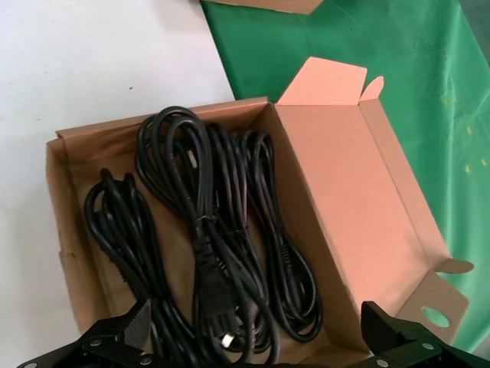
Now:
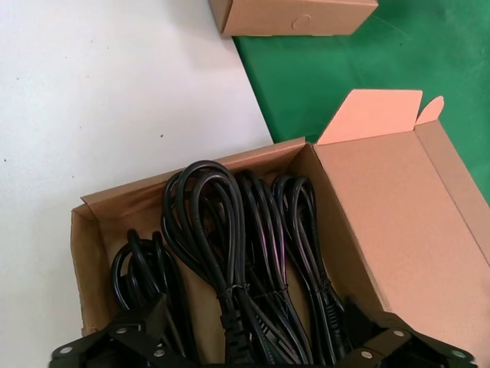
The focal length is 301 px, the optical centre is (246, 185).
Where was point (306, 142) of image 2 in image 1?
[268, 102]
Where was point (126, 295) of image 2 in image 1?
[100, 228]
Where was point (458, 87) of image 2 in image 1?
[396, 72]
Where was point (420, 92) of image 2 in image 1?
[365, 69]
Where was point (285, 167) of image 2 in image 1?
[248, 126]
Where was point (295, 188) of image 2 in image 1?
[257, 141]
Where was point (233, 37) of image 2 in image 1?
[201, 2]
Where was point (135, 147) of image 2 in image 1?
[103, 97]
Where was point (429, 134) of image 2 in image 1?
[370, 110]
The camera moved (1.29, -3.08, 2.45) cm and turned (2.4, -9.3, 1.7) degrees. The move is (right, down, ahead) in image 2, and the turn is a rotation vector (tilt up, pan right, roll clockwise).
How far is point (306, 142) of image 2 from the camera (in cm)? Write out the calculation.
Same point in image 1: (268, 102)
Lens distortion: small
Without the rotation = (268, 102) rotated by (-2.4, 9.3, -1.7) degrees = (315, 112)
Parallax in y = 112 - 142 = -30 px
Pixels from centre = 112 - 185 = -73 px
Depth = (focal length × move down - pixels from centre × move ahead) / parallax = (301 × (-3.08) - (-73) × 2.45) / (-30) = (-927.08 - (-178.85)) / (-30) = -748.23 / (-30) = 24.9 cm
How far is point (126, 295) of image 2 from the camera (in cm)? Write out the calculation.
Same point in image 1: (100, 228)
Lens distortion: small
Without the rotation = (100, 228) rotated by (-2.4, 9.3, -1.7) degrees = (157, 241)
Parallax in y = 241 - 295 = -54 px
Pixels from centre = 241 - 185 = 56 px
Depth = (focal length × move down - pixels from centre × move ahead) / parallax = (301 × (-3.08) - 56 × 2.45) / (-54) = (-927.08 - 137.2) / (-54) = -1064.28 / (-54) = 19.7 cm
